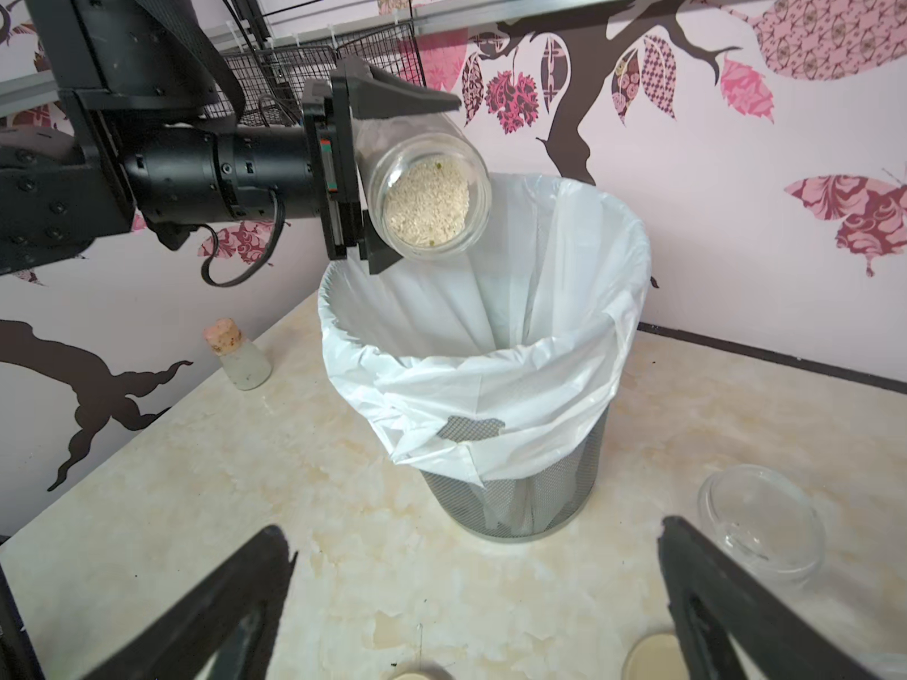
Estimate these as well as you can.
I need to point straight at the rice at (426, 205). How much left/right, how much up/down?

Left by 3cm, up by 4cm

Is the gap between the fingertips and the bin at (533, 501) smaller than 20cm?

No

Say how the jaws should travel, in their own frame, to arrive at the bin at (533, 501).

Right by 5cm, down by 20cm, forward by 19cm

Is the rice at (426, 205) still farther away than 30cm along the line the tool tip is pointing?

No

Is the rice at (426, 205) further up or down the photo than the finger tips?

Up

